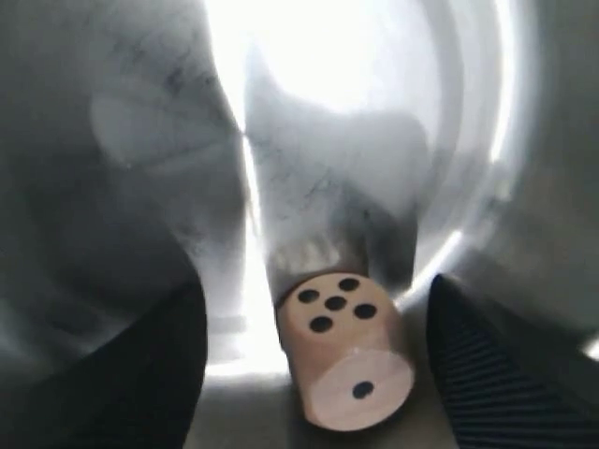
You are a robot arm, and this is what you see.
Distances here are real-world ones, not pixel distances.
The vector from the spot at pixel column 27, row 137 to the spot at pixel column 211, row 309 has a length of 6.2 centimeters.
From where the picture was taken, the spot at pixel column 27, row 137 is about 10.1 centimeters away.
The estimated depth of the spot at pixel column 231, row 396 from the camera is 13.3 centimeters.
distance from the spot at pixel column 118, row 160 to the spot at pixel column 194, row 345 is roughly 4.7 centimeters
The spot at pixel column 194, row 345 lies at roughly 10.8 centimeters from the camera.
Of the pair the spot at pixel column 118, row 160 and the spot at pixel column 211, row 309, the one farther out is the spot at pixel column 211, row 309.
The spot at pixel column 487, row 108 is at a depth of 12.5 centimeters.
